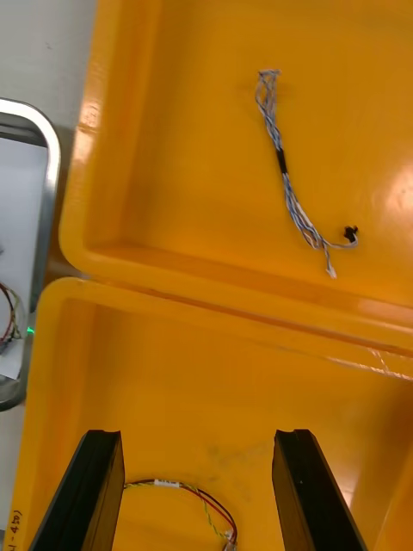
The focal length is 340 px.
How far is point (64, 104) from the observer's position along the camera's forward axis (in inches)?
10.97

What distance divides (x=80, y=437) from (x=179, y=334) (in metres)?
0.143

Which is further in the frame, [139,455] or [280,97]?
[139,455]

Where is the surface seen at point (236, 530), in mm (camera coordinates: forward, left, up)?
(316, -35, -241)

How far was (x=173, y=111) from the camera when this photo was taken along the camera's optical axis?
0.272 meters

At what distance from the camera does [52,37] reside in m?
0.271

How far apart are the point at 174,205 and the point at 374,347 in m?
0.183

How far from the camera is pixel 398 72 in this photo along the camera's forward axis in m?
0.254

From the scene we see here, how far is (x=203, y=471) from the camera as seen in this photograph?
0.317 metres

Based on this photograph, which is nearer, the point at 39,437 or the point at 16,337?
the point at 39,437

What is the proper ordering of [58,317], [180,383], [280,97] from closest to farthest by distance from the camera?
[58,317] → [280,97] → [180,383]

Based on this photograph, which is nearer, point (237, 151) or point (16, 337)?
point (237, 151)

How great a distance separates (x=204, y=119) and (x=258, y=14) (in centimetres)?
8.6

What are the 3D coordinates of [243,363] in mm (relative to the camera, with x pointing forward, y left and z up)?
(298, -38, -78)

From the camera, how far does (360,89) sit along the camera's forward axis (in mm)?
257

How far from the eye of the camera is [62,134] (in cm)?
28.2

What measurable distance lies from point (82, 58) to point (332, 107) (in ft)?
0.668

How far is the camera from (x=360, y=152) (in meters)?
0.264

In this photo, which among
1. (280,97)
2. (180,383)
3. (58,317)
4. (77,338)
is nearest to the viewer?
(58,317)

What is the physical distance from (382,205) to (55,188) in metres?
0.256

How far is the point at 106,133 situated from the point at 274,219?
0.142 m

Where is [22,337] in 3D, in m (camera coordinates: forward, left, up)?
(0.310, 0.162, -0.058)

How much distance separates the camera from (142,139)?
0.277 meters
